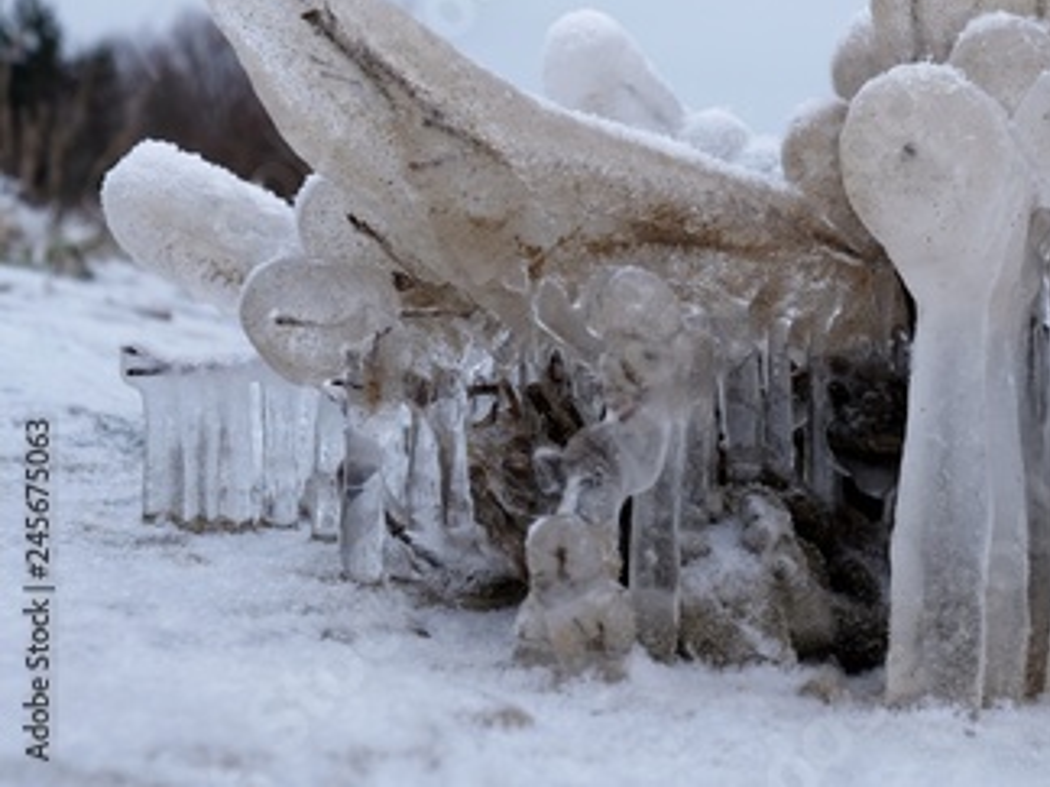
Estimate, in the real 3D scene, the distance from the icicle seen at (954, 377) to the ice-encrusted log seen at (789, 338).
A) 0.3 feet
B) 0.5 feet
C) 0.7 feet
C
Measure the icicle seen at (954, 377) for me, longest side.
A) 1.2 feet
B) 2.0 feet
A
